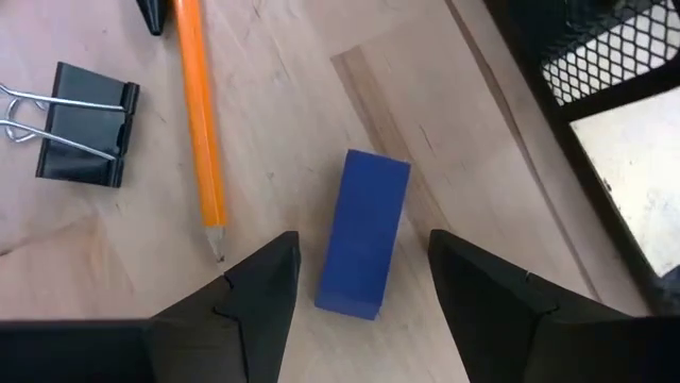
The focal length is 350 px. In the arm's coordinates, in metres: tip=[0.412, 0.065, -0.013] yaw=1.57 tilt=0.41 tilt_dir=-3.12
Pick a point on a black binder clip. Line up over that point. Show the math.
Black binder clip: pixel (86, 126)
Where the gripper would land: (372, 250)
Gap right in the image: about -0.082 m
Gap up in the image: about 0.036 m
Image right, in the arm's axes = (cos(yaw), sin(yaw)) = (cos(1.57), sin(1.57)) = (0.001, 1.000)
Image up, in the arm's axes = (-sin(yaw), cos(yaw)) = (-1.000, 0.001)
Move = gap right * image right + gap up * image up = -0.082 * (0.001, 1.000) + 0.036 * (-1.000, 0.001) = (-0.036, -0.082) m
Goal = tip + move = (0.412, 0.065) + (-0.036, -0.082) = (0.376, -0.017) m
Distance to move = sqrt((-0.036)^2 + (-0.082)^2) = 0.090 m
Already lined up (within 0.02 m)? 0.090 >= 0.02, so no
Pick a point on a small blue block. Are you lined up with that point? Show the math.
Small blue block: pixel (364, 234)
Where the gripper would land: (372, 250)
Gap right in the image: about -0.003 m
Gap up in the image: about 0.005 m
Image right, in the arm's axes = (cos(yaw), sin(yaw)) = (cos(1.57), sin(1.57)) = (0.001, 1.000)
Image up, in the arm's axes = (-sin(yaw), cos(yaw)) = (-1.000, 0.001)
Move = gap right * image right + gap up * image up = -0.003 * (0.001, 1.000) + 0.005 * (-1.000, 0.001) = (-0.005, -0.003) m
Goal = tip + move = (0.412, 0.065) + (-0.005, -0.003) = (0.407, 0.062) m
Distance to move = sqrt((-0.005)^2 + (-0.003)^2) = 0.006 m
Lined up (within 0.02 m)? 0.006 < 0.02, so yes
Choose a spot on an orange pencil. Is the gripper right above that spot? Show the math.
Orange pencil: pixel (197, 127)
Where the gripper would land: (372, 250)
Gap right in the image: about -0.052 m
Gap up in the image: about 0.036 m
Image right, in the arm's axes = (cos(yaw), sin(yaw)) = (cos(1.57), sin(1.57)) = (0.001, 1.000)
Image up, in the arm's axes = (-sin(yaw), cos(yaw)) = (-1.000, 0.001)
Move = gap right * image right + gap up * image up = -0.052 * (0.001, 1.000) + 0.036 * (-1.000, 0.001) = (-0.036, -0.052) m
Goal = tip + move = (0.412, 0.065) + (-0.036, -0.052) = (0.376, 0.013) m
Distance to move = sqrt((-0.036)^2 + (-0.052)^2) = 0.063 m
Lined up (within 0.02 m)? 0.063 >= 0.02, so no
